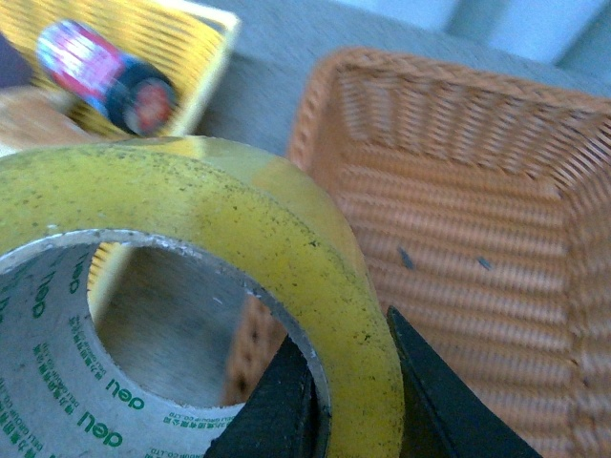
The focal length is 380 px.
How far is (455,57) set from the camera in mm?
332

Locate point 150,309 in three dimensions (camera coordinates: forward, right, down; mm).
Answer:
(244, -100, 49)

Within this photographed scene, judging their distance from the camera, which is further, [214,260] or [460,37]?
[460,37]

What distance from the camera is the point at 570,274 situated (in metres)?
0.257

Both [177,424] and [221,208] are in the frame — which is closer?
[221,208]

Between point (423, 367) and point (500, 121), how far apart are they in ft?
0.802

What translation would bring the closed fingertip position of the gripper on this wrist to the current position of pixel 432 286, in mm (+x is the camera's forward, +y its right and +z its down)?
(146, 75, 12)

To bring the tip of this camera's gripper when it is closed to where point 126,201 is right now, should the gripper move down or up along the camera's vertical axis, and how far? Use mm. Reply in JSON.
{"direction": "up", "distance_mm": 28}

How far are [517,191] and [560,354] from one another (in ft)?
0.380

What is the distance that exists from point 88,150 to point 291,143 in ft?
0.532

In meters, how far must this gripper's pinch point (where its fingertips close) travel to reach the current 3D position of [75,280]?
0.077

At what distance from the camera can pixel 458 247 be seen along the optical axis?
258 mm

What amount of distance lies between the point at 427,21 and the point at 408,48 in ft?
0.133

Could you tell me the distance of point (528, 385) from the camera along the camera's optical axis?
228 millimetres

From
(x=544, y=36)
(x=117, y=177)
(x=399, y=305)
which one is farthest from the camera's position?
(x=544, y=36)

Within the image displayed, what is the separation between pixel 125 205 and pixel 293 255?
0.097ft

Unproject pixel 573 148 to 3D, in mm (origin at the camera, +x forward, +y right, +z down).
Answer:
(268, 191, -61)

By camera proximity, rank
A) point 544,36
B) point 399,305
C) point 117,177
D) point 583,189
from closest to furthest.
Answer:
point 117,177 → point 399,305 → point 583,189 → point 544,36

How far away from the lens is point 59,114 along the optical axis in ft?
0.784

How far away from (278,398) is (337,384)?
0.011 metres

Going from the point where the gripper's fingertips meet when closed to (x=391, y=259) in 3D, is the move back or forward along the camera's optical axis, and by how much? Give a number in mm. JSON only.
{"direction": "forward", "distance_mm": 151}

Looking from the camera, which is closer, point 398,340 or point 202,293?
point 398,340

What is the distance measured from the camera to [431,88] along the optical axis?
250 millimetres

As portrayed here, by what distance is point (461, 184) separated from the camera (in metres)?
0.278

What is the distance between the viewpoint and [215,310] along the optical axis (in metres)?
0.246

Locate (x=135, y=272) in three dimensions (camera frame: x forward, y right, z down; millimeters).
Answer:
(251, -113, 26)

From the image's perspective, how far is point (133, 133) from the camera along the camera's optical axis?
25.5cm
